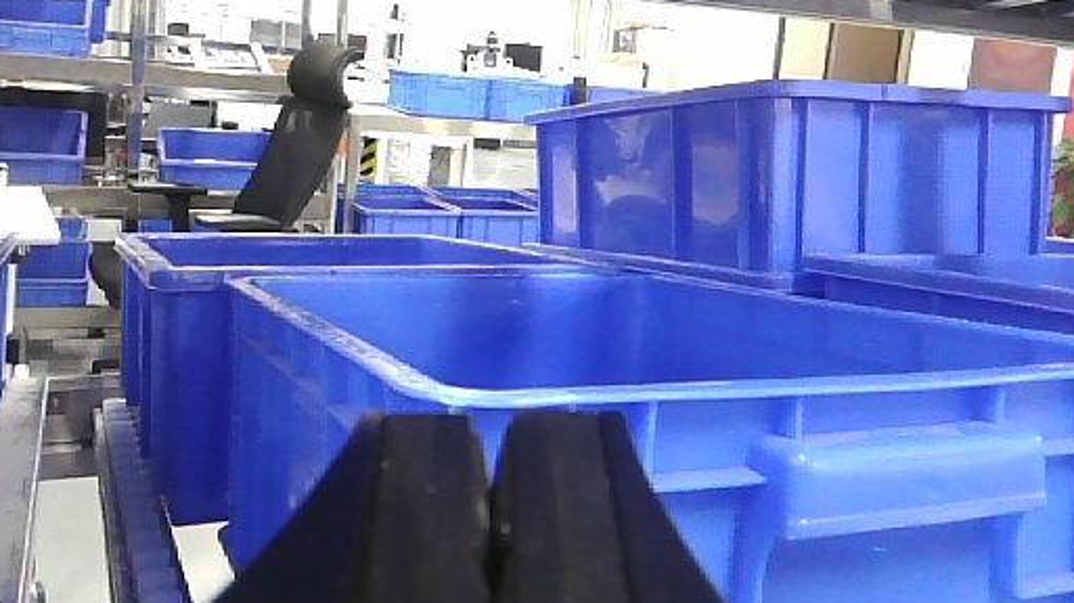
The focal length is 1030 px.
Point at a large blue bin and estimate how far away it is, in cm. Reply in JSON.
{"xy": [758, 176], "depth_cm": 84.6}
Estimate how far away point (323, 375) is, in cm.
39.7
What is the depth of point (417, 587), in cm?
8.2
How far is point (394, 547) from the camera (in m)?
0.087
